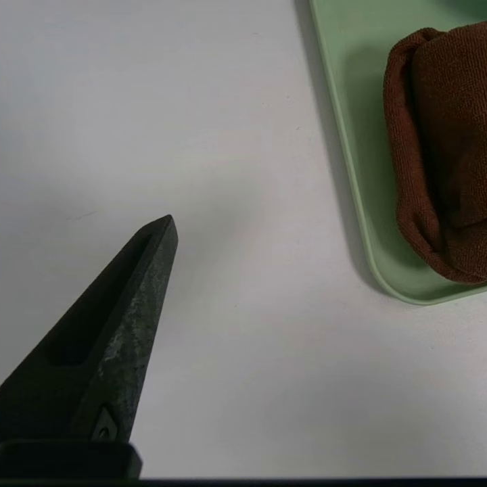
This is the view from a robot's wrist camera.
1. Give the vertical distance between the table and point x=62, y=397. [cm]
17.8 cm
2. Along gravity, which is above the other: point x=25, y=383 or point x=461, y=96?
Point x=25, y=383
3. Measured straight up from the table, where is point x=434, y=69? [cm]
5.5 cm
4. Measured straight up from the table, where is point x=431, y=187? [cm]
3.3 cm
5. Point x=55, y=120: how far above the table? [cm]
0.0 cm
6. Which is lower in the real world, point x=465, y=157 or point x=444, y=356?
Point x=444, y=356
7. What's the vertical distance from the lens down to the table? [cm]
25.2 cm
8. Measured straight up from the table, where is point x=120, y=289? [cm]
15.4 cm
